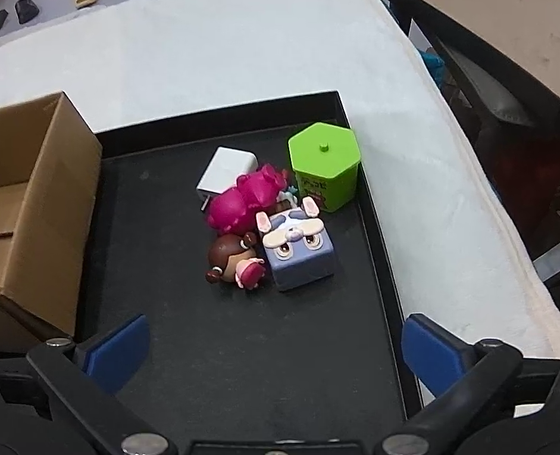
Operator: What's the depth to the black tray at (240,355) in cm? Number only.
Robot: 28.9
Operator: Please tell me the depth of the brown-haired doll at (232,262) as seen from the camera. I need it in cm. Number only.
Robot: 30.3
Operator: Which one is deeper in the image, the low black-framed table at (532,27) or the pink toy at (243,200)?
Robot: low black-framed table
Operator: Please tell me the depth of the surface at (516,311) as seen from the camera. I need it in cm. Number only.
Robot: 27.3
